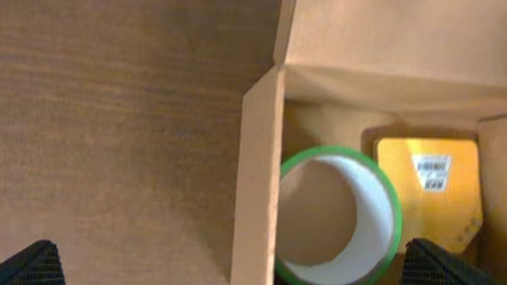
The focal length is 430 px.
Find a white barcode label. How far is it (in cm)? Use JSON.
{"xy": [433, 165], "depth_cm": 30.5}
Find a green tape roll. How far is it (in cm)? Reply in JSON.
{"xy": [333, 280], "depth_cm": 25.9}
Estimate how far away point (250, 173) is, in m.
0.26
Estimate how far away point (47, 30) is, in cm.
29.8
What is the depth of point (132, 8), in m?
0.31
